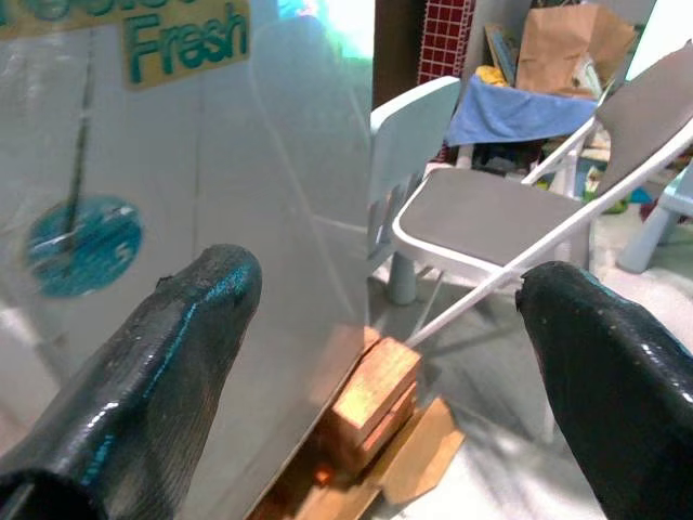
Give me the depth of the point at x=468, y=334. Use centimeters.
Around 106.6 centimetres
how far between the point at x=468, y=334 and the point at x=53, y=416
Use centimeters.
Around 107.9 centimetres
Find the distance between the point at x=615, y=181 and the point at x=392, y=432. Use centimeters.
Around 56.3 centimetres
